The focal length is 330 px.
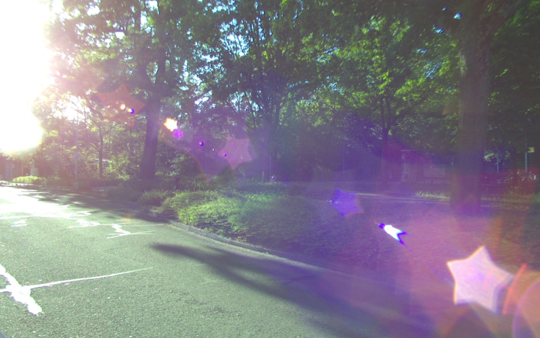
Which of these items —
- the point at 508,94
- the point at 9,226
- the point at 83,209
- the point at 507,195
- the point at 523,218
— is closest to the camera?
the point at 523,218

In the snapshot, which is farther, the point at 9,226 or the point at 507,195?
the point at 507,195

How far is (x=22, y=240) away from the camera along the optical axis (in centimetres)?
788

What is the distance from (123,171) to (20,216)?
2075 cm

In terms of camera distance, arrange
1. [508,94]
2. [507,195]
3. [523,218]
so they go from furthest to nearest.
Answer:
[507,195]
[508,94]
[523,218]

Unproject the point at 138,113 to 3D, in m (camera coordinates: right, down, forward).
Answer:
(-11.00, -4.50, 26.80)

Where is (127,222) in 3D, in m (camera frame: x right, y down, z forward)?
(-5.03, 1.84, 11.34)

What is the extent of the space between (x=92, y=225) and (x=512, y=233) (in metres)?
11.1

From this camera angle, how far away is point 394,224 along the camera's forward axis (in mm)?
6265

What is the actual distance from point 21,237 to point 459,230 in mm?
10039

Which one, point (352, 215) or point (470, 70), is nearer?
point (470, 70)

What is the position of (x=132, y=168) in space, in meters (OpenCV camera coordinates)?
(-14.29, -0.05, 33.40)

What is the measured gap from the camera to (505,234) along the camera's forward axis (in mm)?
4595

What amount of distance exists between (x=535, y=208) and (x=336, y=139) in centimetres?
2331

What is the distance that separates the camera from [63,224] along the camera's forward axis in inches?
427

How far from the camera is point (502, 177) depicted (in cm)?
2940

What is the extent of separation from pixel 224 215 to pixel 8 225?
7.83 meters

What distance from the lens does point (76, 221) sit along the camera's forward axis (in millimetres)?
11444

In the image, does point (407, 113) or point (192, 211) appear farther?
point (407, 113)

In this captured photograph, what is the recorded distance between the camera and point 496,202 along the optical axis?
12.8 meters

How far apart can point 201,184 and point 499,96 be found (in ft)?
66.1

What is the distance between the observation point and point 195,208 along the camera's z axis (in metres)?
10.2

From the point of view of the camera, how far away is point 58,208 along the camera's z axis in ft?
53.6
